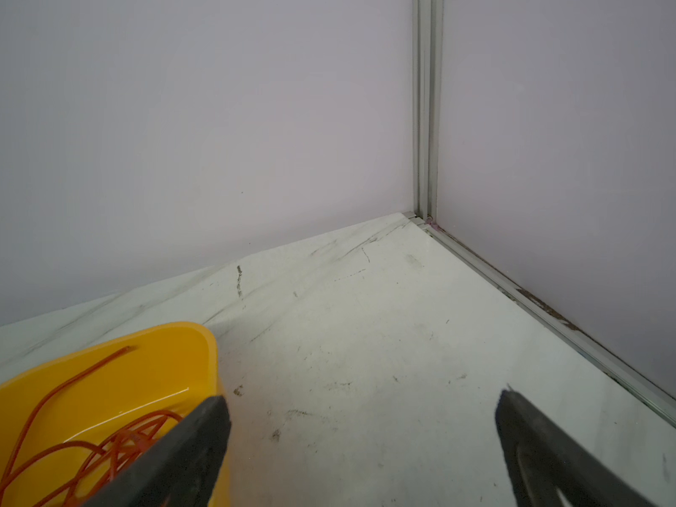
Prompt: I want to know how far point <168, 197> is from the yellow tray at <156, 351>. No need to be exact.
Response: 23 centimeters.

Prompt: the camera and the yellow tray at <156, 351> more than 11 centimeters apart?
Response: Yes.

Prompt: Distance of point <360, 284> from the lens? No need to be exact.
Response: 35 centimeters.

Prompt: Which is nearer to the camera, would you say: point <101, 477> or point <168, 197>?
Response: Point <101, 477>.

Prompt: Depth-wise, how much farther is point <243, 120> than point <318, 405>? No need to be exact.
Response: 15 centimeters.

